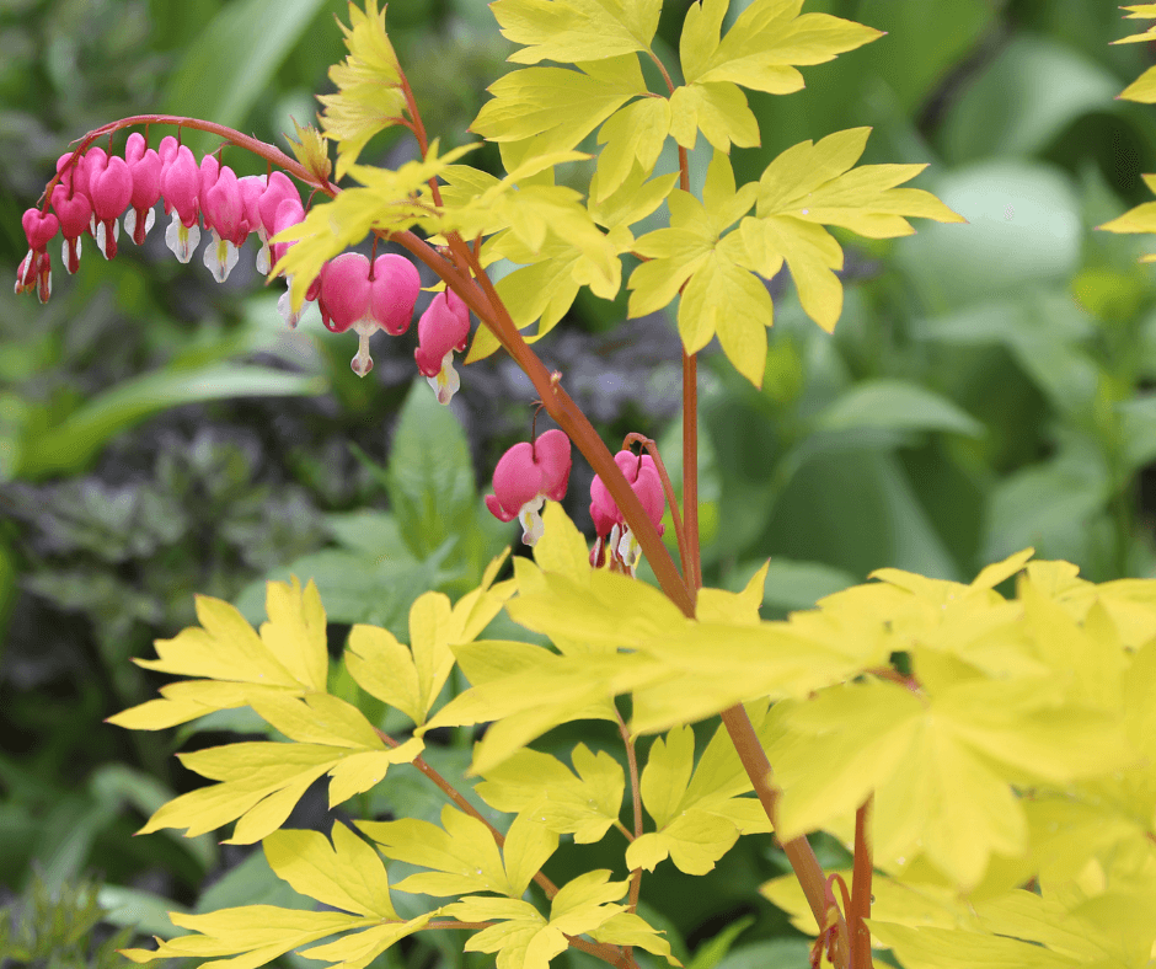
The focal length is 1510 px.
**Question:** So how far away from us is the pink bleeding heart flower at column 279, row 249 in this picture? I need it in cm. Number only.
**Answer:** 36.5

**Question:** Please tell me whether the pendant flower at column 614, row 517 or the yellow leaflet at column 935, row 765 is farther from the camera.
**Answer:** pendant flower

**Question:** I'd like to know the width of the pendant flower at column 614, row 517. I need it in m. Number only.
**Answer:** 0.020

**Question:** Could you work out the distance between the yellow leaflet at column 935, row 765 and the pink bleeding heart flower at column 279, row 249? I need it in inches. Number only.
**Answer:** 7.8

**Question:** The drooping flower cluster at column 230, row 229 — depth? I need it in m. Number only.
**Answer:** 0.369

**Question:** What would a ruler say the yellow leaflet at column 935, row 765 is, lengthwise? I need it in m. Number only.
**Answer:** 0.064

